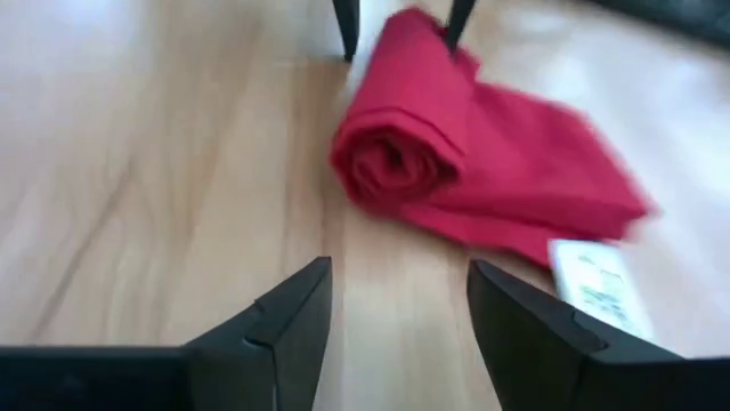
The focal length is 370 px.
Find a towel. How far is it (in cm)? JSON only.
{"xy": [449, 129], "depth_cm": 12.8}
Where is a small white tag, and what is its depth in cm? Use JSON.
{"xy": [594, 284], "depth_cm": 13.8}
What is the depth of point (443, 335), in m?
0.119
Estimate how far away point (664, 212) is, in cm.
18.5
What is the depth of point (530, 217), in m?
0.144
